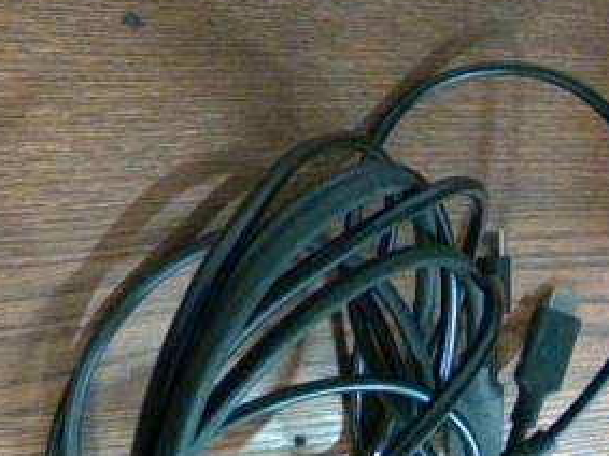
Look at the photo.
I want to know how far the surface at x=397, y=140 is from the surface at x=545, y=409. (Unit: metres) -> 0.100 metres.
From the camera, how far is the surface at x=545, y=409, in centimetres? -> 22.8 centimetres.
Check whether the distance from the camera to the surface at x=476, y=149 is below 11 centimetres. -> No.
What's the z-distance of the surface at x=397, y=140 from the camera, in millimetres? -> 189 millimetres.
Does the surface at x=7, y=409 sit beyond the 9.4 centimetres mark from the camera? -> Yes.
